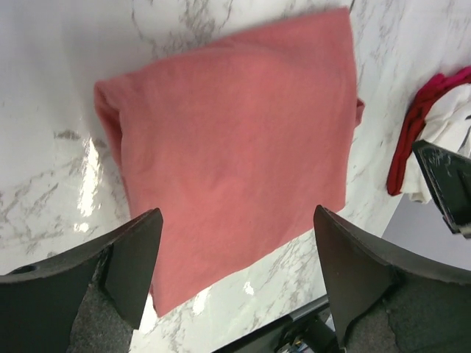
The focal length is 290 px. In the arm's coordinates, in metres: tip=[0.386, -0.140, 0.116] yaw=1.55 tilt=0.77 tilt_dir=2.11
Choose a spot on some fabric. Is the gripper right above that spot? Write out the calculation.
Fabric: at (229, 132)
Spot straight below the gripper: (170, 166)
Offset right in the image ~ 0.056 m
Offset up in the image ~ 0.010 m
Image right, in the arm's axes = (cos(yaw), sin(yaw)) = (cos(1.55), sin(1.55)) = (0.021, 1.000)
Image up, in the arm's axes = (-sin(yaw), cos(yaw)) = (-1.000, 0.021)
Move = offset right * image right + offset up * image up = 0.056 * (0.021, 1.000) + 0.010 * (-1.000, 0.021) = (-0.009, 0.056) m
Goal = tip + move = (0.386, -0.140) + (-0.009, 0.056) = (0.377, -0.084) m
Length of the move = sqrt((-0.009)**2 + 0.056**2) = 0.057 m
Lined up (within 0.02 m)? 0.057 >= 0.02, so no
